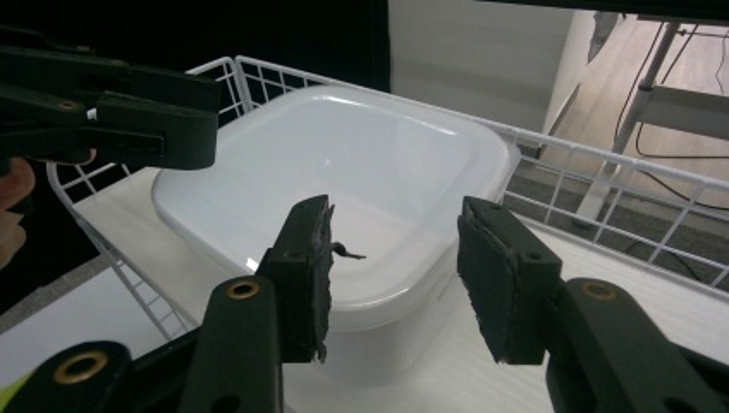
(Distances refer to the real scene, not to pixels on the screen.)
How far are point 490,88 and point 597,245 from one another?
1548mm

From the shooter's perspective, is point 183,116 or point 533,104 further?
point 533,104

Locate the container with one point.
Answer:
[344,188]

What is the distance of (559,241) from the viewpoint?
197mm

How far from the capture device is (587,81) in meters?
2.19

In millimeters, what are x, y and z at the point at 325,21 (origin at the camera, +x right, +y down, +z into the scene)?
(-138, -670, 1352)

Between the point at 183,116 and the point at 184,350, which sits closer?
the point at 184,350

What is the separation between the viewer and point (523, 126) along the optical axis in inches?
63.36

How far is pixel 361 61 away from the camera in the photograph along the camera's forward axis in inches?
55.84

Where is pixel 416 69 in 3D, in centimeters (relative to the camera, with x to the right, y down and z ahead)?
(24.7, -63.5, 174.0)

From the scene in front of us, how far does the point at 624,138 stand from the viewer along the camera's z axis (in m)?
1.40

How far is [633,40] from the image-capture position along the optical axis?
262.2cm

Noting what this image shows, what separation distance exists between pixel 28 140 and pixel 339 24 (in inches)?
54.88

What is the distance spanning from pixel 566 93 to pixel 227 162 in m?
1.98

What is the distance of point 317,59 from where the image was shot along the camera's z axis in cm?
142.3

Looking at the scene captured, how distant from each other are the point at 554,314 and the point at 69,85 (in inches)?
8.09

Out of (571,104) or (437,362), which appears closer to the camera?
(437,362)

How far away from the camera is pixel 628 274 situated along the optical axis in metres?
0.18
